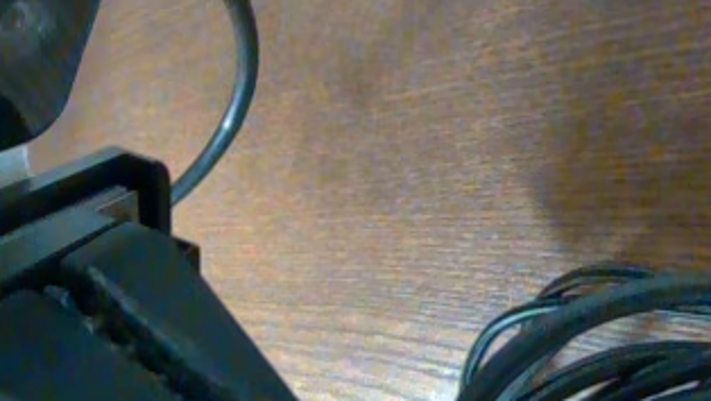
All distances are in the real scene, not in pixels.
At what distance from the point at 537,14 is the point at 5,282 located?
0.428 feet

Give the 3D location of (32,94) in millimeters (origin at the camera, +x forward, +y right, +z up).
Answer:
(110, -46, 15)

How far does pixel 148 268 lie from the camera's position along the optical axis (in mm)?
123

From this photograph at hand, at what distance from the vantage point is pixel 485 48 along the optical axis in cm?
19.4

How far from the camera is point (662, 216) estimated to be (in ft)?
0.482

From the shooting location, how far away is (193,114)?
35.8 cm

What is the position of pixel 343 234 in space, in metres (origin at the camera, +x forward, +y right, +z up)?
(0.246, -0.004, -0.012)

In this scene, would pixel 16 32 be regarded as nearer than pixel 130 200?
Yes

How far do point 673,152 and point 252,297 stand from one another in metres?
0.192

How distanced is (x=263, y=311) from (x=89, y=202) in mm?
149

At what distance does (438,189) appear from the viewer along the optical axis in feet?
0.677

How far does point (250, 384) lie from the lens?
0.369ft

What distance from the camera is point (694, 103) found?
0.143 m

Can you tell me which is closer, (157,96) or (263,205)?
(263,205)

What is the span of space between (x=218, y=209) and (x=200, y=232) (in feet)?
0.075

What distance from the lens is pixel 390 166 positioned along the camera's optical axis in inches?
8.88

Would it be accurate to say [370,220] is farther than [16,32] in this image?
Yes

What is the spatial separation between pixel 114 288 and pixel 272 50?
0.190 meters

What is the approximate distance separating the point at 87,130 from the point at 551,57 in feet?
1.357

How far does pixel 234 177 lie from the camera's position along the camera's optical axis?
317 mm

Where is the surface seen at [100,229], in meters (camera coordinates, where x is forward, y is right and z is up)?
(0.128, -0.043, -0.005)

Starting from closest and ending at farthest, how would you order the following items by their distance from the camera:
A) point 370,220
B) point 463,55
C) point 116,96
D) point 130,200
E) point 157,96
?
point 130,200 < point 463,55 < point 370,220 < point 157,96 < point 116,96

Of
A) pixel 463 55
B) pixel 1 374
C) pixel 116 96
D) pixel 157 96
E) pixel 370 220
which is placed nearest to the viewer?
pixel 1 374
